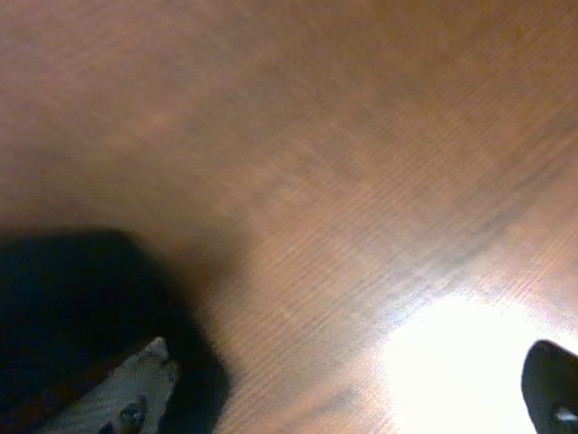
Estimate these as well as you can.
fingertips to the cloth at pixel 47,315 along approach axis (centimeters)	3.6
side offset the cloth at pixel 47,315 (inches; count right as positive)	-4.1
